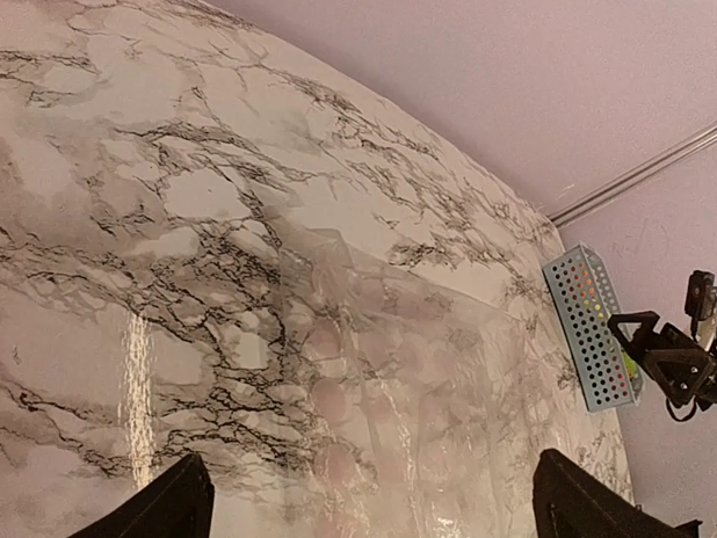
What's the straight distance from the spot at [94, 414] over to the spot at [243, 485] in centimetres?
7.8 centimeters

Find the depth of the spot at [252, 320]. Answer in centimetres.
21.4 centimeters

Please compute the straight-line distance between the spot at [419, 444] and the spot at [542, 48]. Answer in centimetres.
51.6 centimeters

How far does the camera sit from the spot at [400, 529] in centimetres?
21.2 centimeters

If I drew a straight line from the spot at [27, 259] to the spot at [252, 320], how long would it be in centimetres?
12.6 centimeters

